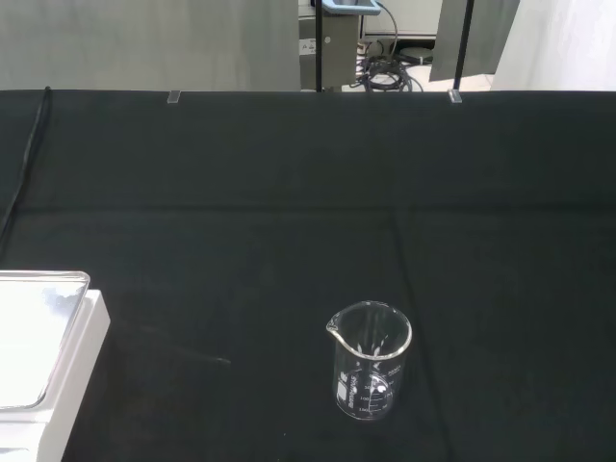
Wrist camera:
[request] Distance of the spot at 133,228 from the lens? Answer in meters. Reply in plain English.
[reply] Depth: 0.769m.
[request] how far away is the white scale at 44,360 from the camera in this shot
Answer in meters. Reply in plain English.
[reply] That's 0.536m.
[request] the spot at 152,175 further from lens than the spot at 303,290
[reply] Yes
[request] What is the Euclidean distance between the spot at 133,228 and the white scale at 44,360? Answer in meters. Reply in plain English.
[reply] It's about 0.263m.
